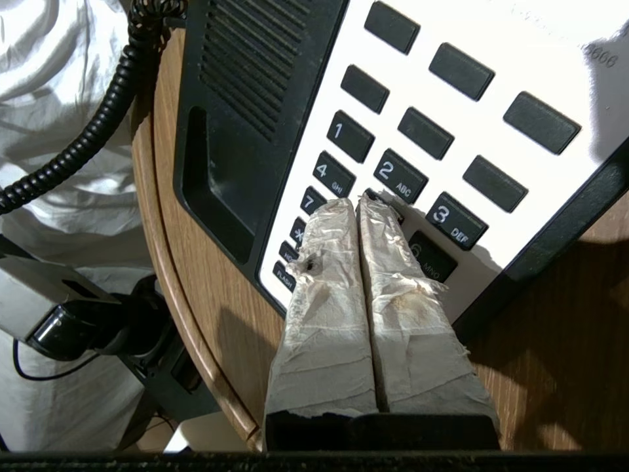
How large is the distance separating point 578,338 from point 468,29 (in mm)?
106

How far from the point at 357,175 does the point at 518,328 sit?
3.26 inches

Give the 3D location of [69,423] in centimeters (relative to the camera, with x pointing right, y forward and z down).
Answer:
(-60.0, 102.1, 45.9)

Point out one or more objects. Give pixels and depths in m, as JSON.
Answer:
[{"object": "keys", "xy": [401, 176], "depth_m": 0.117}]

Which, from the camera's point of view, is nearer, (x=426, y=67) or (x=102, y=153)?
(x=426, y=67)

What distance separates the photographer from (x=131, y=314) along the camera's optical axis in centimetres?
57.3

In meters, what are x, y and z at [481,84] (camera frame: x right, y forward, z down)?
(0.038, 0.096, -0.035)

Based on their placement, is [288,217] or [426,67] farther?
[288,217]

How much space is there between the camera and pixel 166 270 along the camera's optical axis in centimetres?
31.3

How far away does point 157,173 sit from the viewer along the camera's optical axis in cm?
29.5

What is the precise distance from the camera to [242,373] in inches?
10.88

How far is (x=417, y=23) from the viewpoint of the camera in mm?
102

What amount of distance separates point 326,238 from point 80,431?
4.169ft

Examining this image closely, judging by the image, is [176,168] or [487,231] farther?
[176,168]

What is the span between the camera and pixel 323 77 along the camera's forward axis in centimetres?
12.6

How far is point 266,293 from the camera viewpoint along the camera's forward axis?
0.632 ft

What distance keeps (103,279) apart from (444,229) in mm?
643

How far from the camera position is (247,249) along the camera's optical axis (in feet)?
0.66
